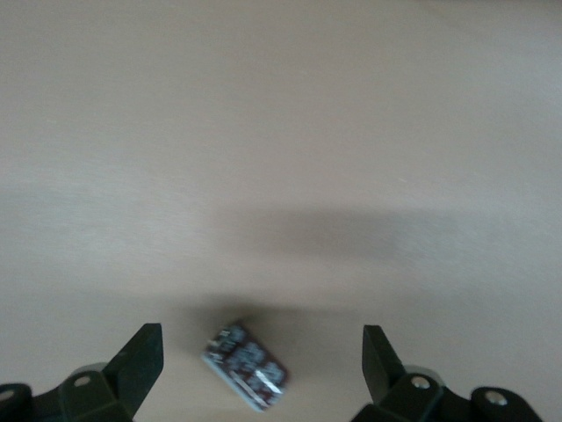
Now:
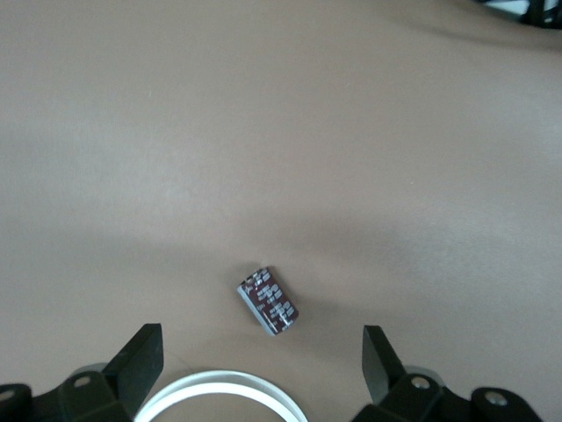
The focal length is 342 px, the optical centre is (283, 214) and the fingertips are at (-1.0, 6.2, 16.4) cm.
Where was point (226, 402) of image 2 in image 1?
out of view
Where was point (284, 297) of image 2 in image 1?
[269, 357]
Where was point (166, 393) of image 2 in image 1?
out of view
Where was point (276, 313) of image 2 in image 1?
[259, 382]
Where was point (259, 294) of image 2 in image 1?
[233, 361]
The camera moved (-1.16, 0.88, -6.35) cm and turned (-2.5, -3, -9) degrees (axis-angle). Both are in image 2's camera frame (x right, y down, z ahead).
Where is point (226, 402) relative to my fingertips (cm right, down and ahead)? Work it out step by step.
Same point in image 1: out of view, so can't triangulate
Depth by eye ~ 28.5 cm
Right of the camera = (x - centre x) * depth / focal length = (226 - 283) * 28.5 / 342 = -4.8 cm
Down from the camera = (y - centre y) * depth / focal length = (402 - 214) * 28.5 / 342 = 15.7 cm
Offset = (right, down, depth) - fingertips = (-4.8, 15.7, 28.5) - (-1.0, 6.2, 16.4) = (-3.8, 9.5, 12.1) cm
Between the fingers? no
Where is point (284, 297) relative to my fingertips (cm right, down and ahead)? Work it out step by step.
Same point in image 1: (269, 357)
Lens distortion: small
With the camera's turn undone = (269, 357) rotated by (2.5, 3, 9) degrees = (266, 337)
Disparity in y = 337 - 297 = 40 px
Pixels from centre = 337 - 214 = 123 px
Depth = (focal length * move down - pixels from centre * move ahead) / disparity = (342 * 0.88 - 123 * (-6.35)) / 40 = (300.96 - (-781.05)) / 40 = 1082.01 / 40 = 27.1 cm
Right of the camera = (x - centre x) * depth / focal length = (284 - 283) * 27.1 / 342 = 0.1 cm
Down from the camera = (y - centre y) * depth / focal length = (297 - 214) * 27.1 / 342 = 6.6 cm
Offset = (right, down, depth) - fingertips = (0.1, 6.6, 27.1) - (-1.0, 6.2, 16.4) = (1.1, 0.4, 10.7) cm
Between the fingers? no
